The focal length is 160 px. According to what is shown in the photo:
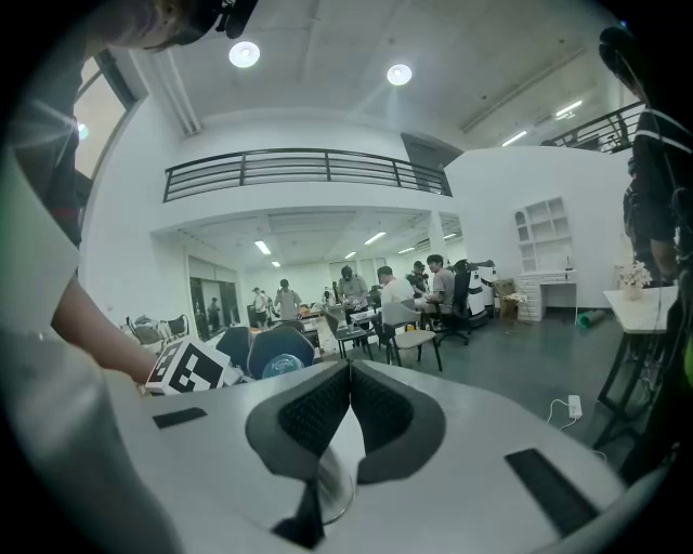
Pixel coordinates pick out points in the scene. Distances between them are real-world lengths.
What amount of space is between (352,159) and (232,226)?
9.866 ft

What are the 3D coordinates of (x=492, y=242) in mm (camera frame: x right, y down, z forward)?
(3126, -769, 2859)

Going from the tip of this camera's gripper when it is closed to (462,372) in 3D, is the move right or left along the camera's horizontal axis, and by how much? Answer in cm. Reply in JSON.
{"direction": "right", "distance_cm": 125.5}

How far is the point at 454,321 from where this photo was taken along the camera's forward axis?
234.3 cm

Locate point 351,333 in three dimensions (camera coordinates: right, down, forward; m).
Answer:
(0.032, 0.747, 2.116)

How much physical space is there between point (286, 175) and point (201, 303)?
13.286 feet

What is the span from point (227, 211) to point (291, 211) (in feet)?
3.397

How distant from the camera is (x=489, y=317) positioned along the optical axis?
8.568 ft

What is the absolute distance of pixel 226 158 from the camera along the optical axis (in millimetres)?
2300

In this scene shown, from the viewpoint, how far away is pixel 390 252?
7.508 m

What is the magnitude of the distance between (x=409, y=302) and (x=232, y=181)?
3601 millimetres

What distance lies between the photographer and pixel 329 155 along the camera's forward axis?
2933mm

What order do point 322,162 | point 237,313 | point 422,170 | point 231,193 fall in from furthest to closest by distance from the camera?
point 237,313
point 422,170
point 322,162
point 231,193

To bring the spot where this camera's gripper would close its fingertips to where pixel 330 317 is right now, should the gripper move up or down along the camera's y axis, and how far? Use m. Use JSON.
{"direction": "down", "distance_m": 0.445}

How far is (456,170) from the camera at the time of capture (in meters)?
3.374

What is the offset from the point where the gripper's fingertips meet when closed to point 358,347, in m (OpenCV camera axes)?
(0.183, 1.182, 2.645)

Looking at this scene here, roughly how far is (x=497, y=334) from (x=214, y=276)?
718.0 cm

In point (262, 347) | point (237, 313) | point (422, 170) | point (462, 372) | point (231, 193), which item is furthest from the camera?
point (237, 313)

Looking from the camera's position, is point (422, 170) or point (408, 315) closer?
point (408, 315)

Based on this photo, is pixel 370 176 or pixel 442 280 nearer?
pixel 442 280

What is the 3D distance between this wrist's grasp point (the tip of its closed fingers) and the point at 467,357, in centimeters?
237.7

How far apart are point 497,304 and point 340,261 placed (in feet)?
19.009

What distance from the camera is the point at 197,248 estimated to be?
327.1 cm

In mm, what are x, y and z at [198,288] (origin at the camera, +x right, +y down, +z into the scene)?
(-4108, 283, 3539)

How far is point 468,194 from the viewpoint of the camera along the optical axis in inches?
127.45

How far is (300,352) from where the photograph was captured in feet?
3.644

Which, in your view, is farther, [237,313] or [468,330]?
[237,313]
